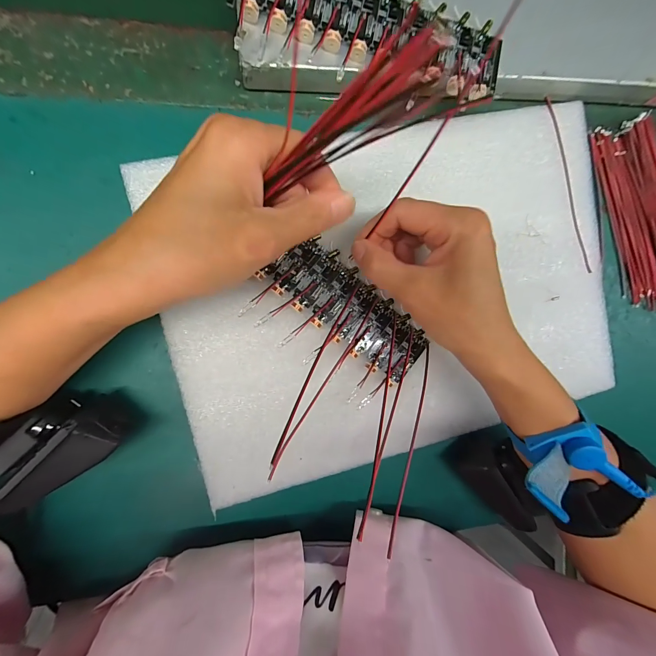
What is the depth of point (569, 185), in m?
0.228
